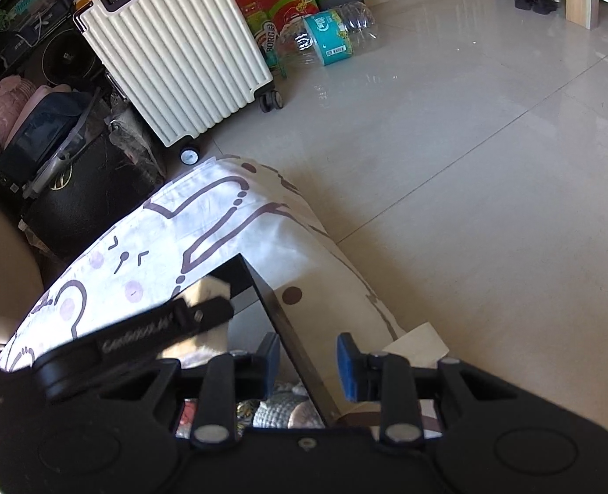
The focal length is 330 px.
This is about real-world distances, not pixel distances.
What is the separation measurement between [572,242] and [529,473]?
1.749 ft

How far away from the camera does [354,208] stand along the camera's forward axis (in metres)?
0.57

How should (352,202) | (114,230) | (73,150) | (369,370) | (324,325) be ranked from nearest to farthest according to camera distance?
(369,370) < (324,325) < (114,230) < (352,202) < (73,150)

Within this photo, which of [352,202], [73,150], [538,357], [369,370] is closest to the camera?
[369,370]

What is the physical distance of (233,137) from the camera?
32.85 inches

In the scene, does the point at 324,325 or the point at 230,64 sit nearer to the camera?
the point at 324,325

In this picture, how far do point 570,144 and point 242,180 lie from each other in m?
0.65

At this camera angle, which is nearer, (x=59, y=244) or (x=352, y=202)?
(x=352, y=202)

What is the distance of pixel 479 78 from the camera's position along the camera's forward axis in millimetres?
669

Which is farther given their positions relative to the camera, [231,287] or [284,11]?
[284,11]

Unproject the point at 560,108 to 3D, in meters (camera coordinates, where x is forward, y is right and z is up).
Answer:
(0.538, 0.599, 0.335)

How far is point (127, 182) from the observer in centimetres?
73.2

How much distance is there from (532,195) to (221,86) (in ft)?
2.43

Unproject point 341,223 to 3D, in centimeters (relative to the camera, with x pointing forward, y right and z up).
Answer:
(56.0, 6.5, 4.1)

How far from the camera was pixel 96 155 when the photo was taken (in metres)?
0.65

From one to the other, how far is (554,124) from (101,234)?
1.13 metres

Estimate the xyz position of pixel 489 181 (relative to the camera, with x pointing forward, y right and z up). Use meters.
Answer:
(0.504, 0.327, 0.118)

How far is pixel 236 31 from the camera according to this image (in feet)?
2.15

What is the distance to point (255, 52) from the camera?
0.72 metres

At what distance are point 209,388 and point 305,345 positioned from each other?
0.677ft

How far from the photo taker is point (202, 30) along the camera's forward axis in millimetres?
620

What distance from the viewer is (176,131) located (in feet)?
2.54

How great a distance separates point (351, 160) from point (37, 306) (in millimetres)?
689
